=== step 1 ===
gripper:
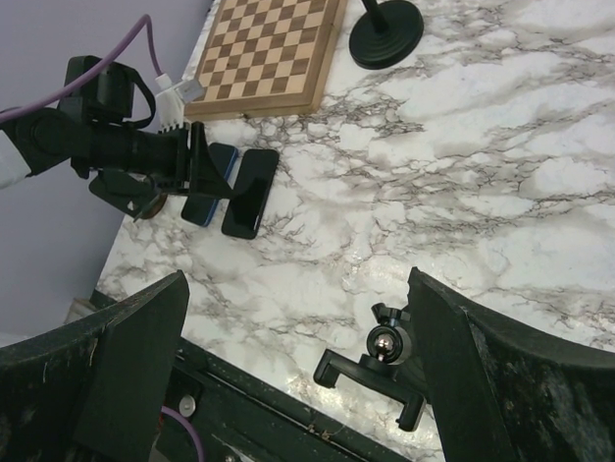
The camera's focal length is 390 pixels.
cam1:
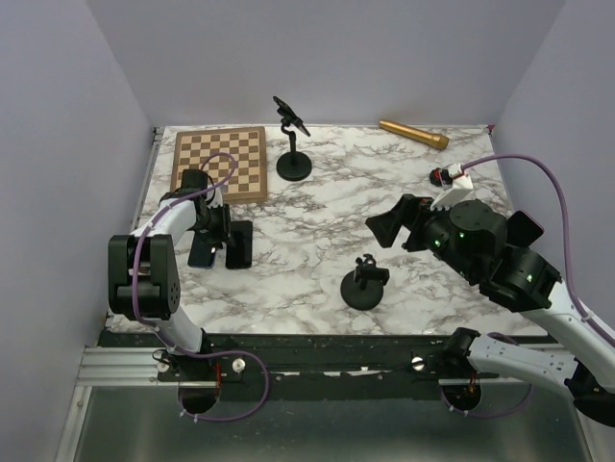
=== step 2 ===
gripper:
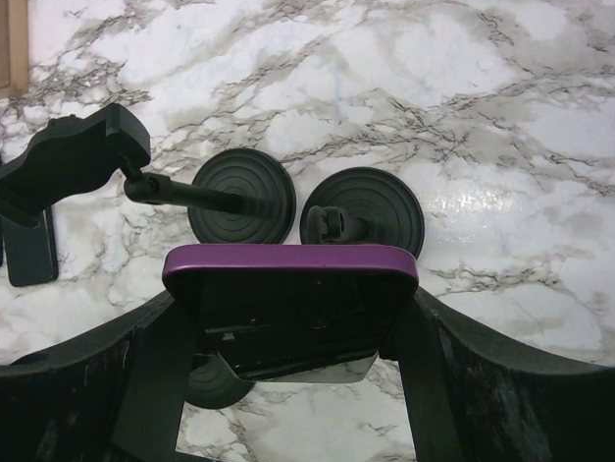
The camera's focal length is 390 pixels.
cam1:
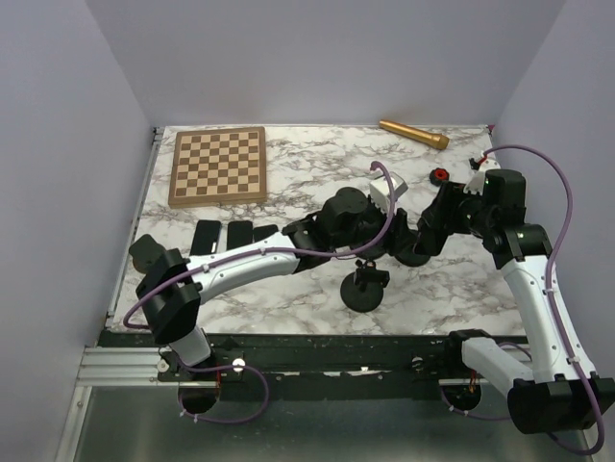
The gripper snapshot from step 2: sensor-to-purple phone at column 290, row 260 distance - 9.8 centimeters.
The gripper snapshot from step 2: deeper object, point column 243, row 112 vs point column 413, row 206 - Point column 243, row 112.
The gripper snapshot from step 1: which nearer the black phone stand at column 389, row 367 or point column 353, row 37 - The black phone stand at column 389, row 367.
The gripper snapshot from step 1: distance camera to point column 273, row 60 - 64.5 centimeters.
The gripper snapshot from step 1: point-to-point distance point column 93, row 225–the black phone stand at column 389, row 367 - 70.4 centimeters.
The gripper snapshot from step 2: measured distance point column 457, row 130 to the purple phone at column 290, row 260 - 28.8 centimeters.
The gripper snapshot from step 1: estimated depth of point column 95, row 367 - 8.8 centimeters.
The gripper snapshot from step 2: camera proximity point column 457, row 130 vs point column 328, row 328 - Point column 328, row 328.
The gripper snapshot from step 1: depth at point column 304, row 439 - 46.1 centimeters.
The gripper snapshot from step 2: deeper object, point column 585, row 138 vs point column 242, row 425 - Point column 242, row 425.
